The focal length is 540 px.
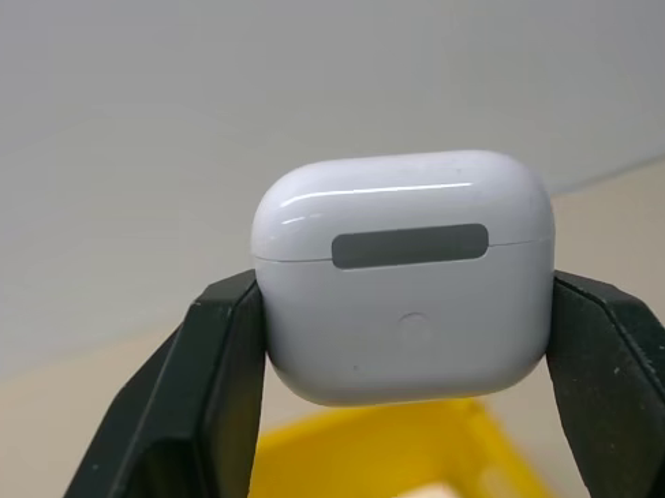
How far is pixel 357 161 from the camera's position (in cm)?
9.1

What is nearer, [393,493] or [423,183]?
[423,183]

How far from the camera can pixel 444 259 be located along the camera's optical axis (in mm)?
84

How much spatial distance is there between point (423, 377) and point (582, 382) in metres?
0.025

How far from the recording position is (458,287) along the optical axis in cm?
8.5

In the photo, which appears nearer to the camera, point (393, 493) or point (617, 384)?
point (617, 384)

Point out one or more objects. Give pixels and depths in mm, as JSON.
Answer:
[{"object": "closed white case", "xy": [402, 277], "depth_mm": 85}]

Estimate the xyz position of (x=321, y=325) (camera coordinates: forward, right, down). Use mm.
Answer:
(88, -2, 13)

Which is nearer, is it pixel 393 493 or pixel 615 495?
pixel 615 495

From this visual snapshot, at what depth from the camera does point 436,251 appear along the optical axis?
0.275 ft

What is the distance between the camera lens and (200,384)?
64 mm

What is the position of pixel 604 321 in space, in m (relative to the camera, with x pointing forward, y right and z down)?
(0.073, 0.038, 0.010)

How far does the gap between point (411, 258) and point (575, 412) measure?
1.38 inches

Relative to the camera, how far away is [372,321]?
8.7cm

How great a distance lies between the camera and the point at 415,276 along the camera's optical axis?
8.5 centimetres

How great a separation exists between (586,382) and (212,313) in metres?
0.056

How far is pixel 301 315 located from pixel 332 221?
17 mm

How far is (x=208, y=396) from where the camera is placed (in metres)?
0.063
